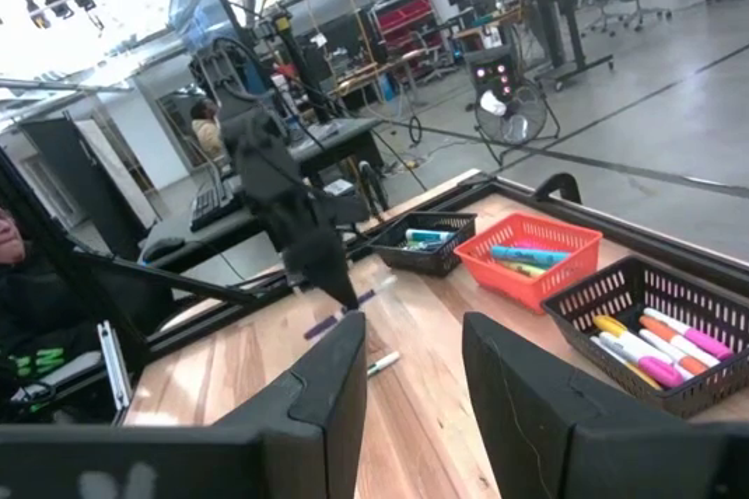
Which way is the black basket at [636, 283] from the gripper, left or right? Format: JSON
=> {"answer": "right"}
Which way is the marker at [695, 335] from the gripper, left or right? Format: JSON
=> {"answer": "right"}
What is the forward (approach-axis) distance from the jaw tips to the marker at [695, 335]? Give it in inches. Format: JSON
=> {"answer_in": 9.5}
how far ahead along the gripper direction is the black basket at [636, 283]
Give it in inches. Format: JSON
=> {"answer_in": 12.4}
